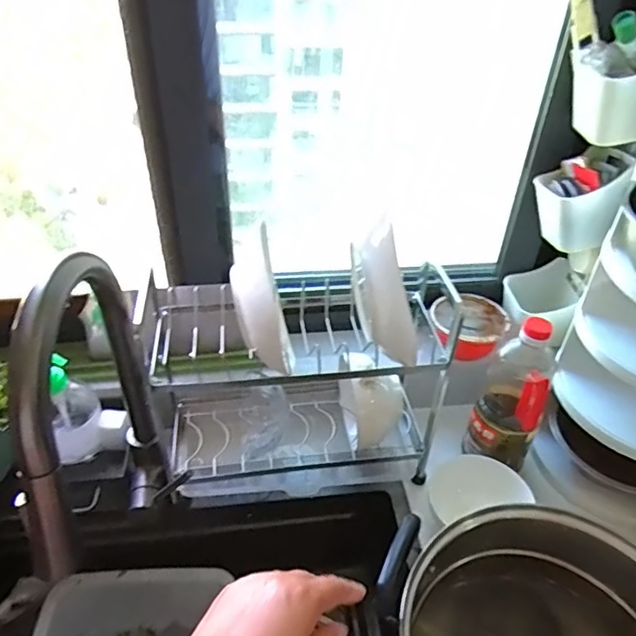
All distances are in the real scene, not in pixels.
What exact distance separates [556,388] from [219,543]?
527mm

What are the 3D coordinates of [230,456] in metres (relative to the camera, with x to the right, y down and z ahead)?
(-0.116, 0.183, 0.699)

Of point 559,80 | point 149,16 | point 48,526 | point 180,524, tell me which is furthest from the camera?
point 180,524

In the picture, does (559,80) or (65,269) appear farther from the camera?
(559,80)

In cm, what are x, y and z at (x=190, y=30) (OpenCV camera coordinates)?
(-14.2, -32.0, 59.0)

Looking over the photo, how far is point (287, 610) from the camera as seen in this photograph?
349mm

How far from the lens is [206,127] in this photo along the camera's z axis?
2.126 ft

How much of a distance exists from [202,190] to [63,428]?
0.364 metres

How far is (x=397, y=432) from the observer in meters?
0.743

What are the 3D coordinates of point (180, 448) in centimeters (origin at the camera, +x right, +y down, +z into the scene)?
(-19.1, 18.2, 73.7)

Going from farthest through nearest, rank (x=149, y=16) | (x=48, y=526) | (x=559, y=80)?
(x=559, y=80)
(x=149, y=16)
(x=48, y=526)

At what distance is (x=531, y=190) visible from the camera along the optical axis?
0.741 metres

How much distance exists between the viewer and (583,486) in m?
0.747

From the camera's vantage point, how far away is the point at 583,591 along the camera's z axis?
0.590 m

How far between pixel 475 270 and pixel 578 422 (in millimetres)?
284

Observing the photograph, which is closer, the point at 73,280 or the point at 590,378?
the point at 73,280

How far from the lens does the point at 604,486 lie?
73.4cm

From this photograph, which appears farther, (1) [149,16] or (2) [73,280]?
(1) [149,16]

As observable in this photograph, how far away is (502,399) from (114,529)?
531mm

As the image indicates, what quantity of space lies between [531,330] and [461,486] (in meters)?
0.212

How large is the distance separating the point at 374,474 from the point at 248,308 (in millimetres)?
339

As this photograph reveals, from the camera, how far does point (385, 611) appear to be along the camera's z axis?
0.463 metres

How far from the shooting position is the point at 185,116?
63.5cm
